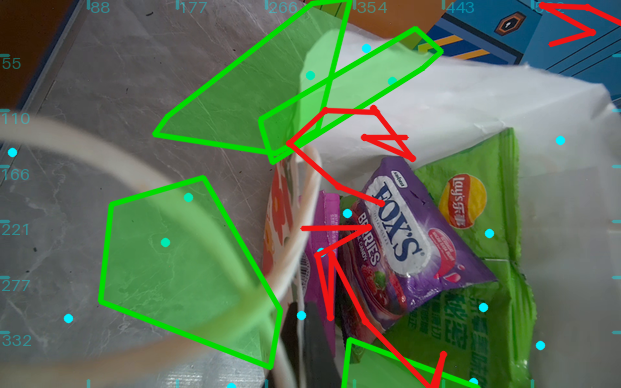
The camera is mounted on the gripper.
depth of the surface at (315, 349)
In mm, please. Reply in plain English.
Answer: Along the camera's viewing axis, the surface at (315, 349) is 67 millimeters out.
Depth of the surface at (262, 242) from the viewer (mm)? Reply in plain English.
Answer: In camera coordinates, the surface at (262, 242) has a depth of 312 millimeters.
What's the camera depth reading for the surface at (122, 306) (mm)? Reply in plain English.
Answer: In this image, the depth of the surface at (122, 306) is roughly 251 millimeters.
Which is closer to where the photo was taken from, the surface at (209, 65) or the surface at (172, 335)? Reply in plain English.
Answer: Of the surface at (209, 65) and the surface at (172, 335), the shallower in depth is the surface at (172, 335).
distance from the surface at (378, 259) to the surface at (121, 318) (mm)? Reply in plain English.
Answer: In the real scene, the surface at (378, 259) and the surface at (121, 318) are separated by 291 millimeters, point to point.
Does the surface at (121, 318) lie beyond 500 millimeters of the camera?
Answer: Nope.
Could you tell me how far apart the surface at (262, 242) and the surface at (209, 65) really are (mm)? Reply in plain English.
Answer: The vector from the surface at (262, 242) to the surface at (209, 65) has a length of 276 millimeters.
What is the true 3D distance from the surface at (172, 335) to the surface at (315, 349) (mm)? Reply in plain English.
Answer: In the real scene, the surface at (172, 335) and the surface at (315, 349) are separated by 274 millimeters, point to point.
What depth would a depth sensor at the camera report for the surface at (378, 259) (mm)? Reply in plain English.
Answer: From the look of it, the surface at (378, 259) is 167 millimeters from the camera.
